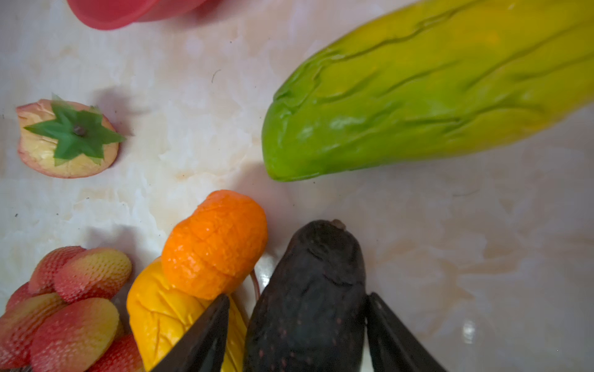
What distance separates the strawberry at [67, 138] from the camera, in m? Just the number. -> 0.137
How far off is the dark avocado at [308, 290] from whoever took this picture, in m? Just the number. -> 0.072
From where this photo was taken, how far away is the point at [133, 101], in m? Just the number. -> 0.166
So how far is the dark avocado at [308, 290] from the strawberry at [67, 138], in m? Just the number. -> 0.180
